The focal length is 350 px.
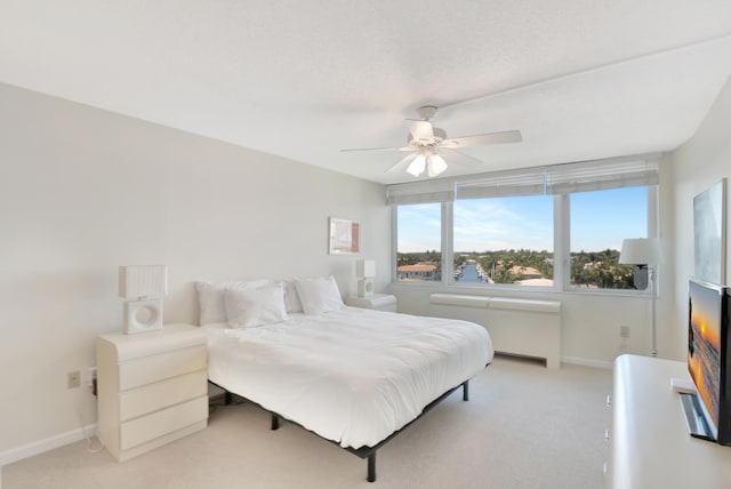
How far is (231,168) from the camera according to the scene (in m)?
3.61

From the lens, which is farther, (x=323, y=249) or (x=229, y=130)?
(x=323, y=249)

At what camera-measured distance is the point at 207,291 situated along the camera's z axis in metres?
3.25

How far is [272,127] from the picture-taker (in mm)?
3094

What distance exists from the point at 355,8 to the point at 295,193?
2899 millimetres

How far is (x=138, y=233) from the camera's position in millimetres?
2912

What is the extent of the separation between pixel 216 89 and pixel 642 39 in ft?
8.01

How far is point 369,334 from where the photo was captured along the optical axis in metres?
2.98

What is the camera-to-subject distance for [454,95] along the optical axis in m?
2.40

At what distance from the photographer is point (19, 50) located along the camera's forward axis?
1921 mm

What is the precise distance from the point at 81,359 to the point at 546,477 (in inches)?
129

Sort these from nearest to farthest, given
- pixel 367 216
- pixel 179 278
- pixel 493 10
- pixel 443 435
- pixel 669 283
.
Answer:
pixel 493 10 < pixel 443 435 < pixel 179 278 < pixel 669 283 < pixel 367 216

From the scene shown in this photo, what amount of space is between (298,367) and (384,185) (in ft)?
13.6

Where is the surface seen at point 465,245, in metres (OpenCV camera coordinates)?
(1.50, 0.01, 5.31)

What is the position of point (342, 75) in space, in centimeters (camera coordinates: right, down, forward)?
(-14, -103, 215)

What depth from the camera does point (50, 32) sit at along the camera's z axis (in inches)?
69.0

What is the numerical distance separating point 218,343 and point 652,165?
480 cm

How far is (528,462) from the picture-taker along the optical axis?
2283mm

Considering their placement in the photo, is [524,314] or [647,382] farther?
[524,314]

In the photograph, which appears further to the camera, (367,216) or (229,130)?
(367,216)

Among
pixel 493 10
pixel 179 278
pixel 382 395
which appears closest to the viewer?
pixel 493 10

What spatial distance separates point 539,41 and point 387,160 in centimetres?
249

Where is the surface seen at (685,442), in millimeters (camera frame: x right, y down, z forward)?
(1109, 686, 1222)
